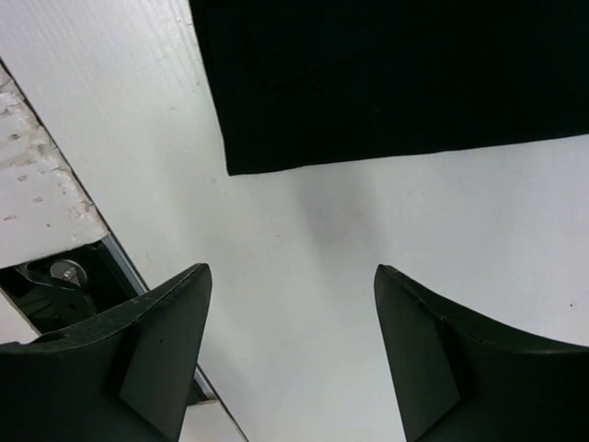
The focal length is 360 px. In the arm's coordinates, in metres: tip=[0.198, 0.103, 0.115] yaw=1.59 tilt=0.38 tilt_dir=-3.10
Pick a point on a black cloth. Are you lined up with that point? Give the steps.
Black cloth: pixel (317, 80)
Going straight down, the gripper lands at: (294, 173)
Offset right in the picture: about 0.015 m
Offset up in the picture: about 0.061 m
Picture right, in the arm's axes = (cos(yaw), sin(yaw)) = (cos(1.59), sin(1.59)) = (-0.019, 1.000)
Picture up, in the arm's axes = (-sin(yaw), cos(yaw)) = (-1.000, -0.019)
Move = offset right * picture right + offset up * picture up = 0.015 * (-0.019, 1.000) + 0.061 * (-1.000, -0.019) = (-0.061, 0.014) m
Target = tip + move = (0.198, 0.103) + (-0.061, 0.014) = (0.137, 0.117) m
Length of the move = sqrt((-0.061)^2 + 0.014^2) = 0.063 m
Lined up (within 0.02 m)? 0.063 >= 0.02, so no
